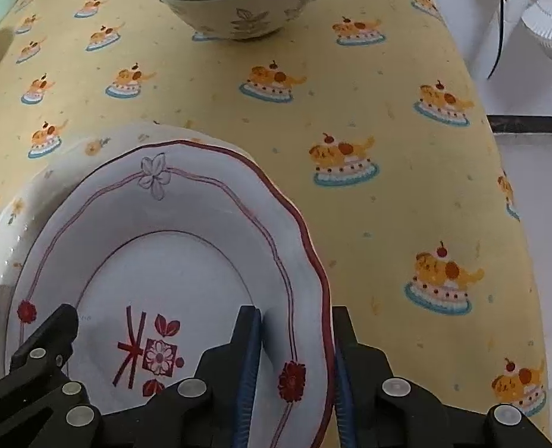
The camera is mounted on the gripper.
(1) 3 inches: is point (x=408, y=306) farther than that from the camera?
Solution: Yes
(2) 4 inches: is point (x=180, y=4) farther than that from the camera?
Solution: Yes
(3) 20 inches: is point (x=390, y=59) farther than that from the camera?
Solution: No
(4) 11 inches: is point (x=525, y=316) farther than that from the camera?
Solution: No
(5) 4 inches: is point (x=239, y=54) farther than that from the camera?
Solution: Yes
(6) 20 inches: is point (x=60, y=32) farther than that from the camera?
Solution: No
